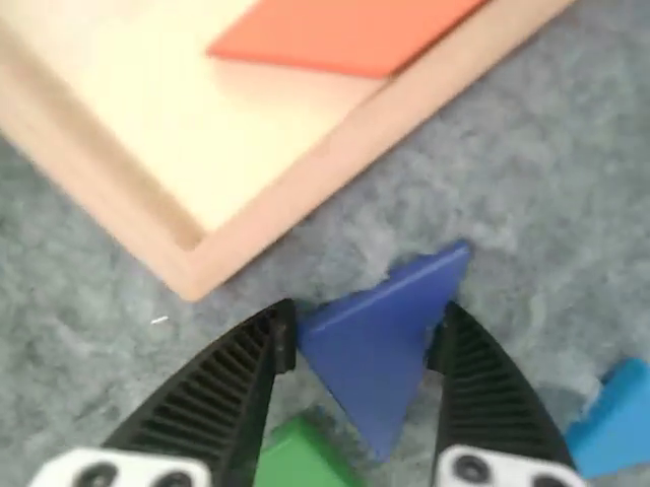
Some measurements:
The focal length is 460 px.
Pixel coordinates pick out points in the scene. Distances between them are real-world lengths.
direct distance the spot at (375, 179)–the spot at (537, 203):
4.0 centimetres.
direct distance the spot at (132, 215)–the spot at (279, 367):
4.8 centimetres.
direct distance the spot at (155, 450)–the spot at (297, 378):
5.3 centimetres.
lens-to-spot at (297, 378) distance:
12.6 centimetres.
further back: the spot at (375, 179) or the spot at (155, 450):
The spot at (375, 179).
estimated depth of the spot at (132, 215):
9.9 centimetres.
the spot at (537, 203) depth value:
11.0 centimetres.
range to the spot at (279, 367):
11.0 centimetres.
